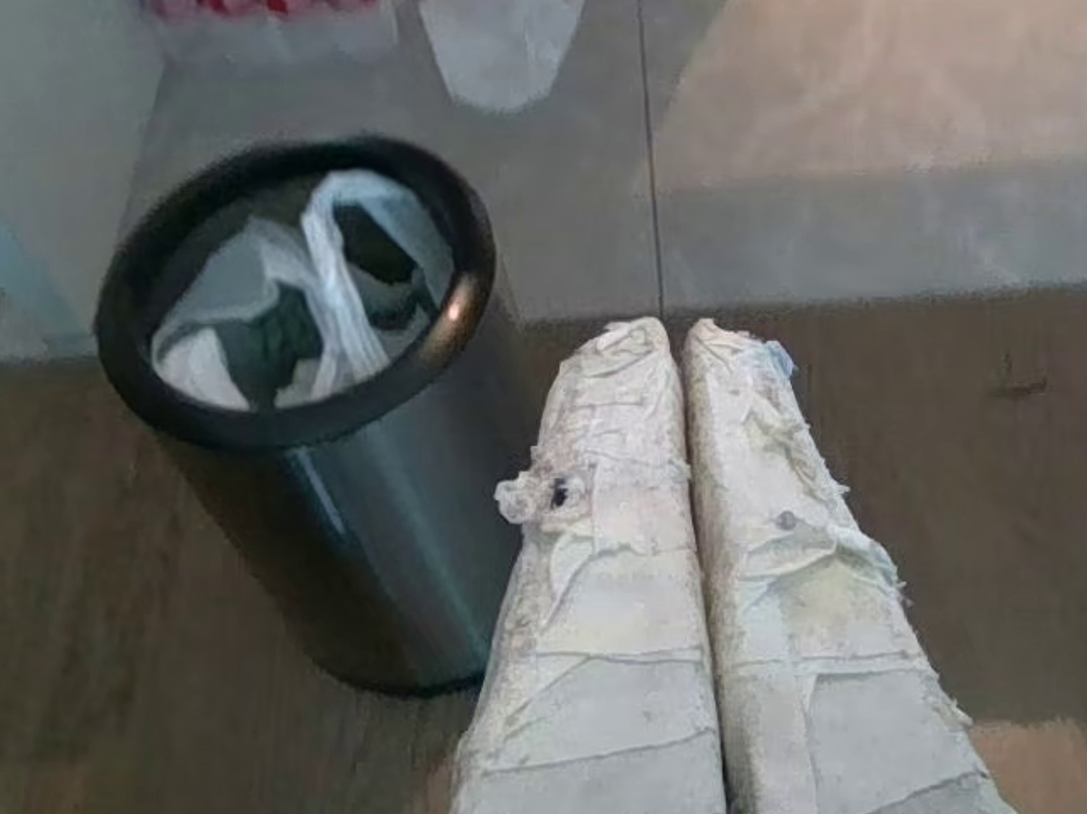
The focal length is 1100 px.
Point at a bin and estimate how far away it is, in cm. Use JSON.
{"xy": [346, 480], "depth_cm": 54.2}
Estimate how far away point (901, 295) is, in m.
0.94
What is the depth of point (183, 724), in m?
0.78
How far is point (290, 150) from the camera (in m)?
0.61
